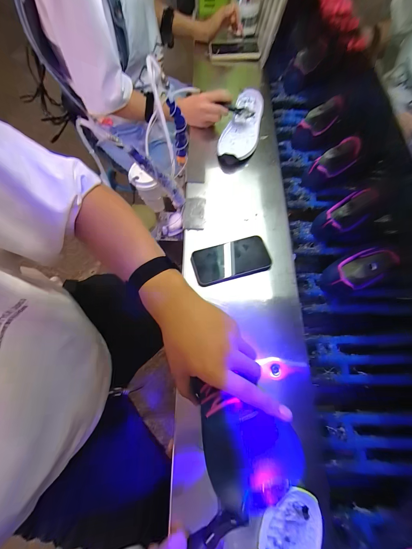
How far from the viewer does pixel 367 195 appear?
0.469 meters

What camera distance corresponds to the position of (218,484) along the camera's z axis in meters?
0.176

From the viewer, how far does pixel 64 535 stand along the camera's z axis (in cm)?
40.7

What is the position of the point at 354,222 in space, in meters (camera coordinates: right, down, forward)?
(0.329, -0.116, 0.490)

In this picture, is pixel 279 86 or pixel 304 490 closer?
pixel 304 490

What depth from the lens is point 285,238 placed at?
50.0cm

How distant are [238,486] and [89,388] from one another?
11.03 inches

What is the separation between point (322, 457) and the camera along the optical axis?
39.7 cm

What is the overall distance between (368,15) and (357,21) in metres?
0.045

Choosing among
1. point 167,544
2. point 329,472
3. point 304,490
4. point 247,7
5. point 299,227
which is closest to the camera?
point 167,544

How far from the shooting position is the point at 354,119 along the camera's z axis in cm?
59.8

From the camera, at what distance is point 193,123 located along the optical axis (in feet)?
1.998

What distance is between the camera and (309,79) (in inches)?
30.98

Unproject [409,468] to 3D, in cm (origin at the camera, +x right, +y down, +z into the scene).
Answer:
(35.8, 34.1, 38.9)

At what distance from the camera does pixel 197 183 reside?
1.815ft

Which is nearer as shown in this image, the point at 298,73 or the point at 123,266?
the point at 123,266

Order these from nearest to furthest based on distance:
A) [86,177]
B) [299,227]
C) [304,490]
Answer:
[86,177] → [304,490] → [299,227]

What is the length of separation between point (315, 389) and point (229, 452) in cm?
33.9

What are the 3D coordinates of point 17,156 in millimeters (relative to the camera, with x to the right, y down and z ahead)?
(-184, -115, 216)

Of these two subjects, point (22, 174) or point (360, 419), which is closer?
point (22, 174)

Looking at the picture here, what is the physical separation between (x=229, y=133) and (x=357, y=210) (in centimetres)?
38.9

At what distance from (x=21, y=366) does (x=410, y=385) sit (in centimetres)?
65.4

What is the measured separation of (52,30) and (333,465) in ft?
3.631
